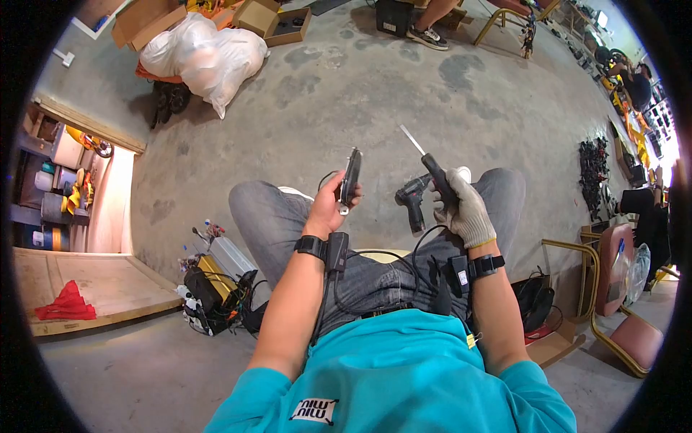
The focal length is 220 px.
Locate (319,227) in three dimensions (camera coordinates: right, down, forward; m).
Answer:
(-0.049, 0.022, 0.405)

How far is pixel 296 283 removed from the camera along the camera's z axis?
0.332 m

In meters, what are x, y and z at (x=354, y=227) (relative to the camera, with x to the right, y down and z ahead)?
(0.034, 0.043, 0.841)

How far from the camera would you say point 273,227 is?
405mm

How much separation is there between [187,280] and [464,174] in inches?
45.22

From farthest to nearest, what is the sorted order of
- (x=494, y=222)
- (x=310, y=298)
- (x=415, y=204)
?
(x=415, y=204)
(x=494, y=222)
(x=310, y=298)

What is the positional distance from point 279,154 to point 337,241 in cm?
64.0

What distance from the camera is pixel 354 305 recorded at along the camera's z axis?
1.158 feet

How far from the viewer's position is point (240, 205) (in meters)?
0.417

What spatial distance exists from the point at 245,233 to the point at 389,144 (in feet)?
2.168

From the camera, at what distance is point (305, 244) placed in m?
0.380

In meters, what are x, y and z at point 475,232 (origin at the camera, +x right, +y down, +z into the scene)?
(0.233, 0.030, 0.351)

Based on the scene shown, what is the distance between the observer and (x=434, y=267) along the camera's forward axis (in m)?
0.400

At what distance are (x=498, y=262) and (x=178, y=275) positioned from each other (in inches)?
51.12

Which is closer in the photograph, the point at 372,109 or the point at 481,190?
the point at 481,190

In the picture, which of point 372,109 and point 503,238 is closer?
point 503,238

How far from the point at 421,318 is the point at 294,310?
0.185 m

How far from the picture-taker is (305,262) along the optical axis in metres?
0.364

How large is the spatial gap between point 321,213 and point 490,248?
0.317 meters

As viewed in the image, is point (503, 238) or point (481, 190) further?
point (481, 190)

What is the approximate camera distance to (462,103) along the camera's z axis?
780 mm

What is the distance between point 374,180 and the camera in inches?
33.46

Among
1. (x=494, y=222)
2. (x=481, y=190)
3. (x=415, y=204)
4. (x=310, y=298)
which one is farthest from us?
(x=415, y=204)
